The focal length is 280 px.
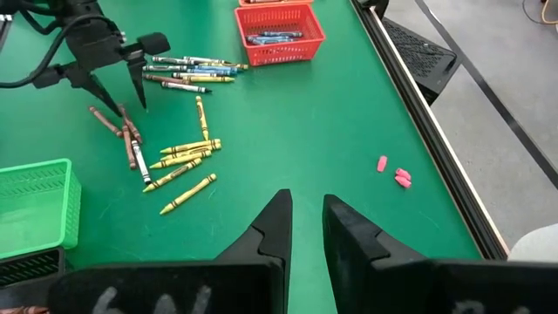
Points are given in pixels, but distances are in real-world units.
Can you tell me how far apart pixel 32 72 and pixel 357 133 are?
0.474 metres

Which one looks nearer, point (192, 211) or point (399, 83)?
point (192, 211)

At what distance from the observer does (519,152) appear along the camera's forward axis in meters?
1.625

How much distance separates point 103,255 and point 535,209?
187.5 centimetres

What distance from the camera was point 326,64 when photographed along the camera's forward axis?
0.571m

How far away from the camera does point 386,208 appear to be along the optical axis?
42.4 centimetres

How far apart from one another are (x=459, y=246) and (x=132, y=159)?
49.6 centimetres

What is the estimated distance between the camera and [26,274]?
1.069 feet

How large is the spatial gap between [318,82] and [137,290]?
53.6 cm

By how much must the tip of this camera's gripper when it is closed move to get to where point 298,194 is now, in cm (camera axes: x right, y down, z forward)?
(1.1, 4.5, 31.3)

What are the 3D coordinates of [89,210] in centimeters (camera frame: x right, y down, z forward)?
(-26.7, 8.0, 38.3)

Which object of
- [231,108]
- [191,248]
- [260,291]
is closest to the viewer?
[260,291]

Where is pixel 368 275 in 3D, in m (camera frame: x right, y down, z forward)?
(0.019, 0.027, 0.062)

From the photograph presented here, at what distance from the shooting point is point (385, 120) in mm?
509

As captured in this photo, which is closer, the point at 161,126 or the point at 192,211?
the point at 192,211

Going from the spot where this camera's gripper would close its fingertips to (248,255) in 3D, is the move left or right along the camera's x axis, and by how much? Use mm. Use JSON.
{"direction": "left", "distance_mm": 18}

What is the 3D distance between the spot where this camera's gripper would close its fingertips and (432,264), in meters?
0.070

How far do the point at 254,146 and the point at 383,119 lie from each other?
237mm

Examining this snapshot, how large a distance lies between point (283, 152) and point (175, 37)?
34.1 centimetres

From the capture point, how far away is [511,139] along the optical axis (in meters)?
1.667

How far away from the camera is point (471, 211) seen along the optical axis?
1.372 ft

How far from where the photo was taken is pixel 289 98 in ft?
1.693

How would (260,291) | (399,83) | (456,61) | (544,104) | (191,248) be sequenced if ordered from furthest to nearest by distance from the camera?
(544,104) → (456,61) → (399,83) → (191,248) → (260,291)

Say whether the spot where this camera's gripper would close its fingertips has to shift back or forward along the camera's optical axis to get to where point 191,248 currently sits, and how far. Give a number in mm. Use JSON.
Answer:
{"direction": "forward", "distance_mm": 262}

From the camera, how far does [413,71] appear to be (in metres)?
1.011

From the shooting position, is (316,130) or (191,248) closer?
(191,248)

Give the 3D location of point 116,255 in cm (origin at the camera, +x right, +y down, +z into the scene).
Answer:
(-21.5, 13.2, 35.9)
